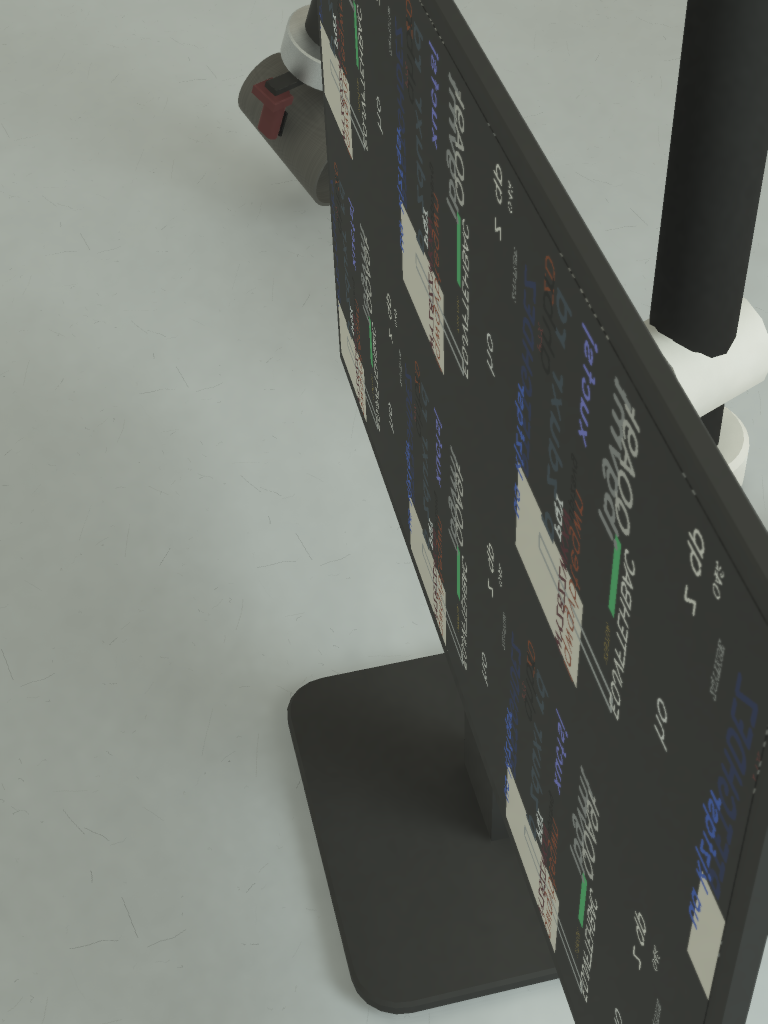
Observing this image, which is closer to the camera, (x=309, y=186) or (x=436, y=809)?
(x=436, y=809)

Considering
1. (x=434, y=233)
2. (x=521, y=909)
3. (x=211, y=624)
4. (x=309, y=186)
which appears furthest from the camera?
(x=309, y=186)

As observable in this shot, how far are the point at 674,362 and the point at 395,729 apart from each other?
279 millimetres

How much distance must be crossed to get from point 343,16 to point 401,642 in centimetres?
37.9

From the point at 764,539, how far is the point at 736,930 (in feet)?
0.410

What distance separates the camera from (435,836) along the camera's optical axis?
862mm

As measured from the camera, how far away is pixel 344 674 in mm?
946

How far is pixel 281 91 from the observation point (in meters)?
1.190

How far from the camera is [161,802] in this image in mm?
896

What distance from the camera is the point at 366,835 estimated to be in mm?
864

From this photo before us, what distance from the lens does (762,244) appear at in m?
1.265

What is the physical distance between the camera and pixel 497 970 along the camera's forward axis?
2.634ft

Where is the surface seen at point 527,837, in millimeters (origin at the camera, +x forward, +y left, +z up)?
(708, -64, -145)

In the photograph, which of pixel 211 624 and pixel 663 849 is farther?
pixel 211 624

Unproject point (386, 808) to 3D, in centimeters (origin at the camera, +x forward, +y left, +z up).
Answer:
(87.6, -0.1, -16.3)

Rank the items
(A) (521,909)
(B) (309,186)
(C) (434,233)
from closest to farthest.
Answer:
(C) (434,233) → (A) (521,909) → (B) (309,186)

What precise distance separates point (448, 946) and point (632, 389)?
0.451 m

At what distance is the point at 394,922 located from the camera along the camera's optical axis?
82.5 cm

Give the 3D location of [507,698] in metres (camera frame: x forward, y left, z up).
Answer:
(0.695, -0.054, -0.081)

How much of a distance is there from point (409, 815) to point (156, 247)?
0.598 metres

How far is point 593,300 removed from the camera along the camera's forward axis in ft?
1.530

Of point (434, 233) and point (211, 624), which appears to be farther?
point (211, 624)

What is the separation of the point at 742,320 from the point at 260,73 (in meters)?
0.469
